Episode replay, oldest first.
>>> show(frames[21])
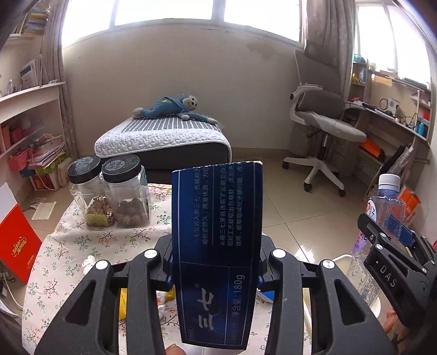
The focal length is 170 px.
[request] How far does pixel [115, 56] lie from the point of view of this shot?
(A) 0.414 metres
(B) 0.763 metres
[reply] (B)
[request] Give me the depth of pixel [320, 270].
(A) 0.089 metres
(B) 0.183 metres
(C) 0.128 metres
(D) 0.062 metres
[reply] (D)
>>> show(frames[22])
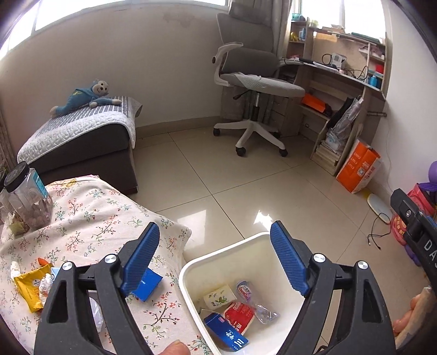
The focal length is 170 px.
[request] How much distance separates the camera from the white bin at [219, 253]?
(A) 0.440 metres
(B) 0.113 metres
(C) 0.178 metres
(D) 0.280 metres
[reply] (D)
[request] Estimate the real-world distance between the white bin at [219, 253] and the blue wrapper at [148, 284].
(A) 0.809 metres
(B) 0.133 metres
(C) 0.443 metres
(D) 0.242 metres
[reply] (B)
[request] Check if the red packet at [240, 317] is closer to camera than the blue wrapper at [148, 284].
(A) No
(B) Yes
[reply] (A)
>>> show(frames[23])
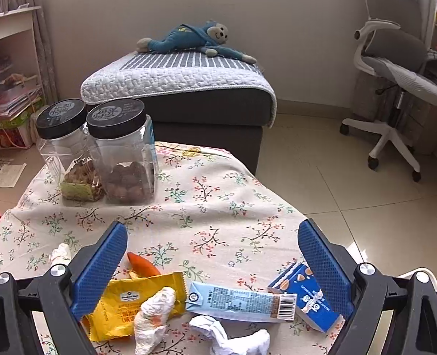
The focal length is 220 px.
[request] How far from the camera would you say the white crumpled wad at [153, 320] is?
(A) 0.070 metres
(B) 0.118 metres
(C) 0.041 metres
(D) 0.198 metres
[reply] (D)
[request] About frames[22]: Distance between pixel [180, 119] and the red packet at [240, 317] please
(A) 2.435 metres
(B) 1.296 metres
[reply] (B)
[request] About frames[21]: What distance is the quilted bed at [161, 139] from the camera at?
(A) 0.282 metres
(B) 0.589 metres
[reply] (B)
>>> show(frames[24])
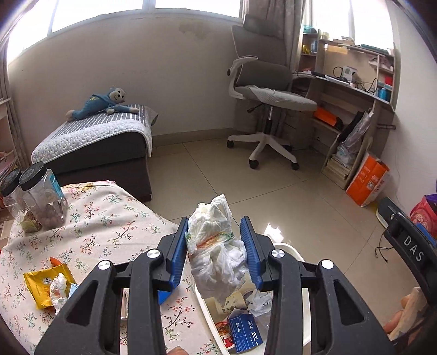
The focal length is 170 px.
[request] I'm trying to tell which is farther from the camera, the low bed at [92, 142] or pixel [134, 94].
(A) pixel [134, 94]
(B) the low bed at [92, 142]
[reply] (A)
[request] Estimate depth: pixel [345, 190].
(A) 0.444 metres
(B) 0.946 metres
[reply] (B)
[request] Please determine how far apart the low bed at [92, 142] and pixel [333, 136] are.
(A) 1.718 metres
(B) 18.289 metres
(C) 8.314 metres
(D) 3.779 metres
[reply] (A)
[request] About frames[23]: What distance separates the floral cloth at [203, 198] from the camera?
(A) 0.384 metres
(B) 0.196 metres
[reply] (A)
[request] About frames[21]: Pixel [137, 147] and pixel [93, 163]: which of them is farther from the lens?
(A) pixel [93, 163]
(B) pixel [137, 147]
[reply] (B)
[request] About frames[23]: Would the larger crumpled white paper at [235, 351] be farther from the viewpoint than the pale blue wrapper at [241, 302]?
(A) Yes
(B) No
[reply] (B)
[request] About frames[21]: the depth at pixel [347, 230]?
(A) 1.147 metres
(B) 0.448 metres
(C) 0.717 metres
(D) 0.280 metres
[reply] (C)
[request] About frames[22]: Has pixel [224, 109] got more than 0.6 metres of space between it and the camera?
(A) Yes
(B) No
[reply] (A)
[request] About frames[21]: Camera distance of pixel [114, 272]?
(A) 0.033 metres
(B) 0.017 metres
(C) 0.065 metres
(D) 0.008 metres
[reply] (C)
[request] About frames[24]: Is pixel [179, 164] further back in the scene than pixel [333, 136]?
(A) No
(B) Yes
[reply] (A)
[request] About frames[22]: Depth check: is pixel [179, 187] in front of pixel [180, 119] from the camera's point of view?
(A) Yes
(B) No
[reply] (A)
